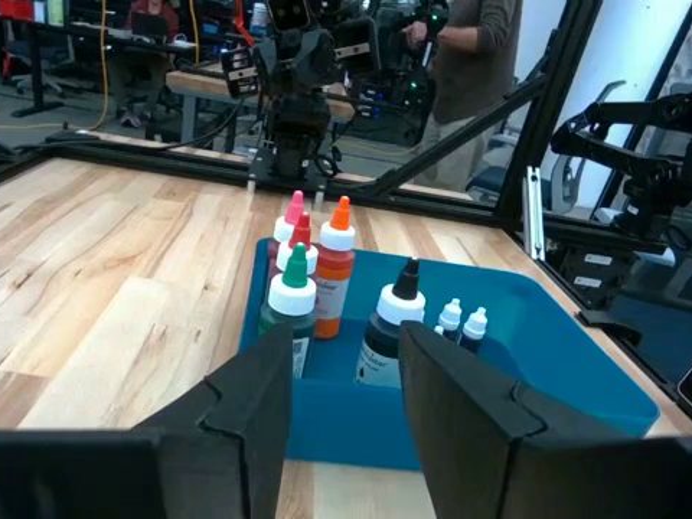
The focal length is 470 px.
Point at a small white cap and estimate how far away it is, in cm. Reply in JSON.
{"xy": [293, 302], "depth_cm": 27.3}
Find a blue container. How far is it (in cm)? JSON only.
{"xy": [351, 430], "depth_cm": 27.3}
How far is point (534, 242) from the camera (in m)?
0.700
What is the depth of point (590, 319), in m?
0.519
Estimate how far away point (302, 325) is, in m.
0.282
